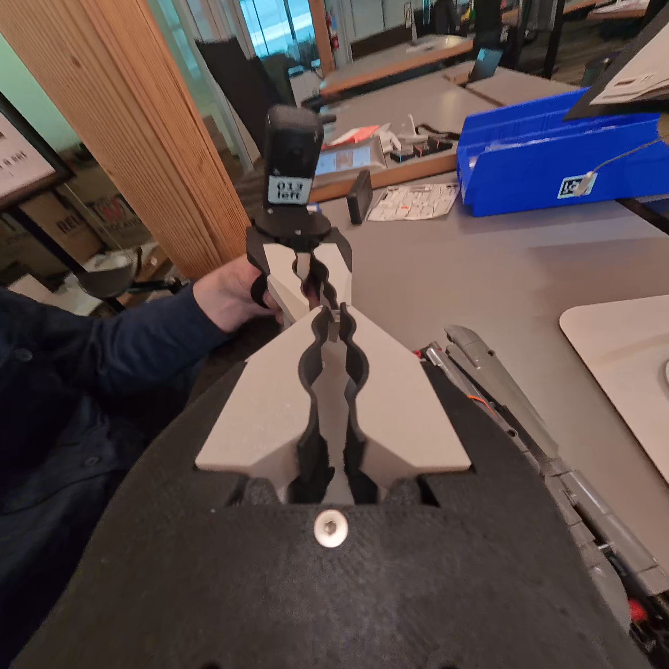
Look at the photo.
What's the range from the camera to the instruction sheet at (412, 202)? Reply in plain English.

Measured from the camera, the instruction sheet at (412, 202) is 57.0 centimeters away.

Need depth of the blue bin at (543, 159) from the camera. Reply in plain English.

Relative to the camera, the blue bin at (543, 159) sits at a depth of 39.3 centimeters.

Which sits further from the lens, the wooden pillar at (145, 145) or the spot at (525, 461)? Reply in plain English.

Between the wooden pillar at (145, 145) and the spot at (525, 461), the one that lies farther from the camera is the wooden pillar at (145, 145).

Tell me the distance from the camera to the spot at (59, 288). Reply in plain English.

The distance from the camera to the spot at (59, 288) is 223.3 centimeters.

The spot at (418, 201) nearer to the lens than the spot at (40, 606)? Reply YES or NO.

NO.

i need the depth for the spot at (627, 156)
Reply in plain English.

The spot at (627, 156) is at a depth of 37.5 centimeters.

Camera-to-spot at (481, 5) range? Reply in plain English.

The camera is separated from the spot at (481, 5) by 310.0 centimeters.

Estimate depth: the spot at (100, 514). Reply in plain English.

The distance between the lens and the spot at (100, 514) is 27.6 centimeters.

